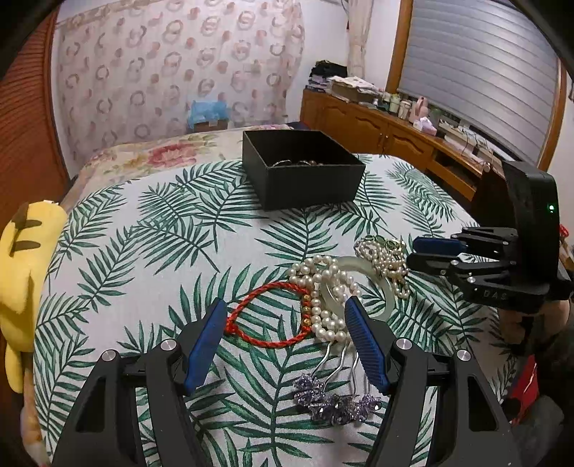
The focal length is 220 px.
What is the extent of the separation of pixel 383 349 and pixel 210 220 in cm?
21.0

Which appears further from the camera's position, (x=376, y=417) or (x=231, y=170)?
(x=231, y=170)

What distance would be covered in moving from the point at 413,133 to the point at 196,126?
5.458 ft

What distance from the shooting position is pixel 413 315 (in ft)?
0.572

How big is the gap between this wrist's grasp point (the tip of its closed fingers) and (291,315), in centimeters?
4.1

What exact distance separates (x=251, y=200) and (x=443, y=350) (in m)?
0.266

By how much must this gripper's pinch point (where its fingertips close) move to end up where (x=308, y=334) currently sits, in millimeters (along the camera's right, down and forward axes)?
(16, 33, 26)

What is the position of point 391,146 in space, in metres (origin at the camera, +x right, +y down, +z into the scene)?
(0.725, -0.683, 1.303)

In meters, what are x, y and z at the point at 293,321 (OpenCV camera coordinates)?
(0.005, 0.059, 0.162)

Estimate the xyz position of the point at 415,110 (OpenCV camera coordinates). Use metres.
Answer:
(0.952, -0.994, 1.213)

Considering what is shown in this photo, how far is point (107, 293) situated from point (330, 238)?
0.760ft

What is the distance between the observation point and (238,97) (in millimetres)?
1704

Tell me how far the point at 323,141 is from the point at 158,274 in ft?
0.967

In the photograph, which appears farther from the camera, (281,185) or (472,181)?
(472,181)

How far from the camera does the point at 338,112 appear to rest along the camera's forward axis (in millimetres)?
1638

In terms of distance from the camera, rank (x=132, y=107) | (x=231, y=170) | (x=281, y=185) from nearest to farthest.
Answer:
(x=281, y=185) → (x=231, y=170) → (x=132, y=107)

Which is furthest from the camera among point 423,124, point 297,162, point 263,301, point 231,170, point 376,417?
point 423,124

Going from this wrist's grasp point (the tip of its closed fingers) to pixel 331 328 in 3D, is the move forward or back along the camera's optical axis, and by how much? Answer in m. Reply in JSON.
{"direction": "forward", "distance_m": 0.019}

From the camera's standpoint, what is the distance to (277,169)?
0.691ft

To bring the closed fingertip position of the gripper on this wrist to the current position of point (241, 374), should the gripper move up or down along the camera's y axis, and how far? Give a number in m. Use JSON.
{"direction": "down", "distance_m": 0.053}

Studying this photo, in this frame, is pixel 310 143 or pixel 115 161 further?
pixel 115 161

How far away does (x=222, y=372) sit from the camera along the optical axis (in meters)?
0.127

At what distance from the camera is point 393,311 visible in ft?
0.579

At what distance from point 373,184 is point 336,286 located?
233 mm

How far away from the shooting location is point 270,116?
1.963 metres

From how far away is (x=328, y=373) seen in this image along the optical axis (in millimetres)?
135

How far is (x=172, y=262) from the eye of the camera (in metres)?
0.185
